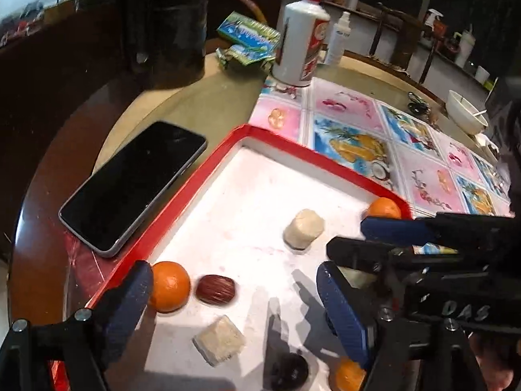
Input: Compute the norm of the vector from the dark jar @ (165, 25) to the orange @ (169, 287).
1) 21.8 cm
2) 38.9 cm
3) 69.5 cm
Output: 2
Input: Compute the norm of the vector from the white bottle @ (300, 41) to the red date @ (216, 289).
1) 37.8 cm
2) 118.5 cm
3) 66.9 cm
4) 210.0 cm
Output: 1
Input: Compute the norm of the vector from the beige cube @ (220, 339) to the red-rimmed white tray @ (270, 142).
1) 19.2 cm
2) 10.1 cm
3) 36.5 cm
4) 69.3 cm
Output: 1
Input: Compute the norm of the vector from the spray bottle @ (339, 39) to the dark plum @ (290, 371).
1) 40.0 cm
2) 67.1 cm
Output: 2
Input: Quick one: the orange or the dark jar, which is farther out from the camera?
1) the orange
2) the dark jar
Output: 2
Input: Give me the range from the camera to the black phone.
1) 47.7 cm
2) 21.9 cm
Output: 2
